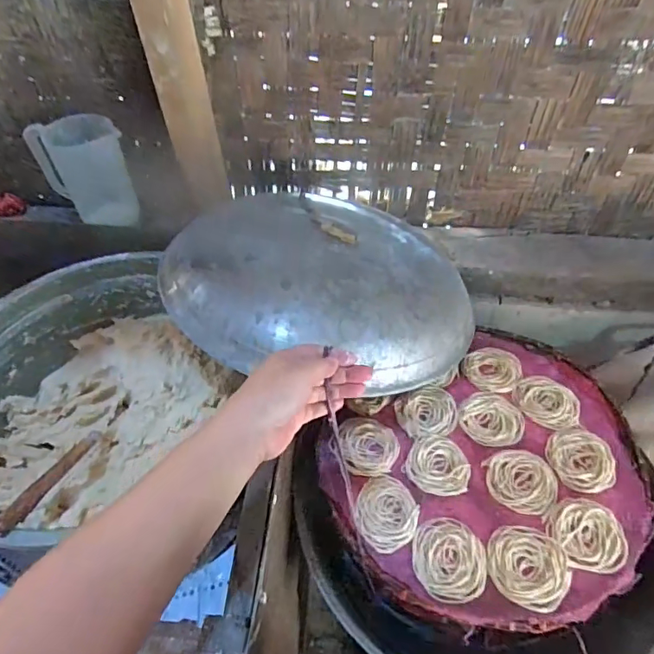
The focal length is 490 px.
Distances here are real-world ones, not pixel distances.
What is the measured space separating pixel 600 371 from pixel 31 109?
45.91 inches

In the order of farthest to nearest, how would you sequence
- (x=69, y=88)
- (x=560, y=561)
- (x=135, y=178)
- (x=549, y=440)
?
(x=135, y=178), (x=69, y=88), (x=549, y=440), (x=560, y=561)

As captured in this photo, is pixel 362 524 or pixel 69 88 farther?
pixel 69 88

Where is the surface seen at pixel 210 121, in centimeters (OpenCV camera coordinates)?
(-18.1, -31.9, 75.6)

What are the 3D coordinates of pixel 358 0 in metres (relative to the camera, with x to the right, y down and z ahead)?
(0.042, -0.437, 0.652)

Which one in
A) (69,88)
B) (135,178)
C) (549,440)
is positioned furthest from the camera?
(135,178)

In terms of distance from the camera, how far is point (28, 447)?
26.00 inches

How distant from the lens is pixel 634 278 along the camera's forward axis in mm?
810

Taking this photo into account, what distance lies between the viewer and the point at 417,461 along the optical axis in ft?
1.964

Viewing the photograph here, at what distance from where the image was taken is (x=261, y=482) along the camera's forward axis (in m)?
0.465

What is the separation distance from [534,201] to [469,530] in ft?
1.913

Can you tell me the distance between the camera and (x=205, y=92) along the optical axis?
73.1cm

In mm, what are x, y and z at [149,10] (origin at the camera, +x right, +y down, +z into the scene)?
(-214, -380, 585)

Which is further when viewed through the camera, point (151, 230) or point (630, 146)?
point (151, 230)

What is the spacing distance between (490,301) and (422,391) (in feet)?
0.928

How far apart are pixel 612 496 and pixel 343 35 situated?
688 mm

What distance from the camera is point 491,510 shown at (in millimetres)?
557

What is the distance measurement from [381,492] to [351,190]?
1.762 ft

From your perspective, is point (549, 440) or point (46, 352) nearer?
point (549, 440)

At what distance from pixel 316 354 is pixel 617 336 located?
0.725 m

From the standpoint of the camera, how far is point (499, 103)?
73.8 centimetres

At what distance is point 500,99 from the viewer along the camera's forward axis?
732mm

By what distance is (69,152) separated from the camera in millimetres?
783
